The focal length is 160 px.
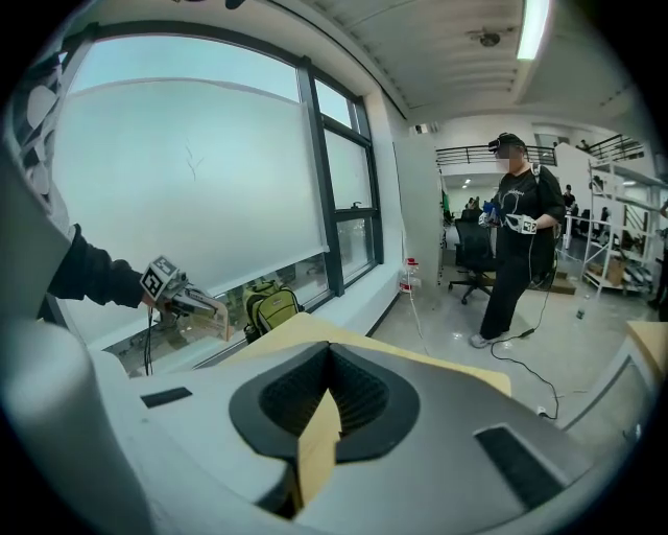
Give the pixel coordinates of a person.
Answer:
(516,240)

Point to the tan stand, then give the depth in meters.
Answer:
(217, 316), 0.326 meters

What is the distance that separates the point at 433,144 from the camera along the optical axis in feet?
4.026

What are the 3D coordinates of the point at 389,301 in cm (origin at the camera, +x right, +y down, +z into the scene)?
(62.2, 37.1, 158.3)

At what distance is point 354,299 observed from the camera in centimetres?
126.8

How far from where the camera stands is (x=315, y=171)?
3.581 ft

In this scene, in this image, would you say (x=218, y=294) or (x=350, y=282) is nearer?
(x=218, y=294)

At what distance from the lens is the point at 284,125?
0.853m

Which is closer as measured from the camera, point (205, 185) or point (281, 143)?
point (205, 185)

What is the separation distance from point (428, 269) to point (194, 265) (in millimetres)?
2001

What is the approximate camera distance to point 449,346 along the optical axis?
3.310 ft

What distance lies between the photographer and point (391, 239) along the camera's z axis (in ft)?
5.887

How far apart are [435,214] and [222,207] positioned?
179.3 cm

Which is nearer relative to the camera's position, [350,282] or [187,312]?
[187,312]

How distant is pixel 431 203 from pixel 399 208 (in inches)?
13.93

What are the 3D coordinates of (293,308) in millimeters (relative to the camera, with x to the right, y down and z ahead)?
(-188, 216, 776)

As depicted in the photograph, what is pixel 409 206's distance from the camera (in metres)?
1.556

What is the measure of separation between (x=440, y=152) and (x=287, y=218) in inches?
308.58

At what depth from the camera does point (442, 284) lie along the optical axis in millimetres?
1855
